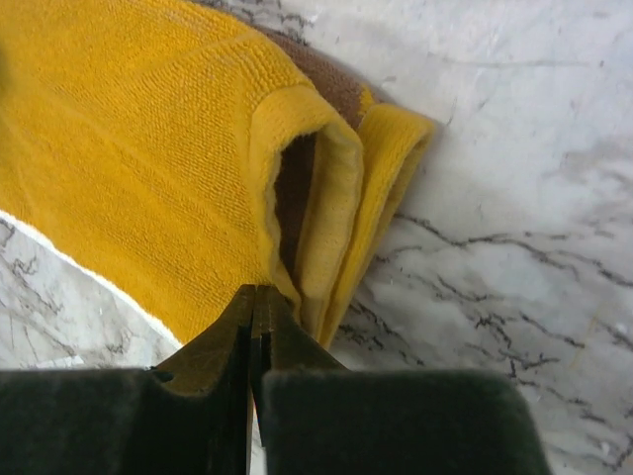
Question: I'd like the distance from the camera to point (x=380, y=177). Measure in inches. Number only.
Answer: 4.5

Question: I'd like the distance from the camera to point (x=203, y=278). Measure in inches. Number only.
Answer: 6.1

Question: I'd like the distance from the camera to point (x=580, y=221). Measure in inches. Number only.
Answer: 4.3

